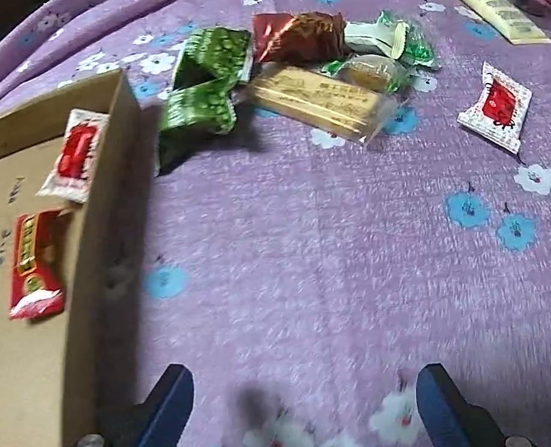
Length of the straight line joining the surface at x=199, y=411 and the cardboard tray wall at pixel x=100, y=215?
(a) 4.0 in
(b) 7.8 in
a
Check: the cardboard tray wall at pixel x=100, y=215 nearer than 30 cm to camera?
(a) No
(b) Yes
b
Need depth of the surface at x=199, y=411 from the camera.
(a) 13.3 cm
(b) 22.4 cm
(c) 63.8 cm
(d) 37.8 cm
a
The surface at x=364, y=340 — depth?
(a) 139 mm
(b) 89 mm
a
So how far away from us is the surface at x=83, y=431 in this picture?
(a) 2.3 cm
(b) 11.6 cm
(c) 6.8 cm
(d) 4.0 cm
b
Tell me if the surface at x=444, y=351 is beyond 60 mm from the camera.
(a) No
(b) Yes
b
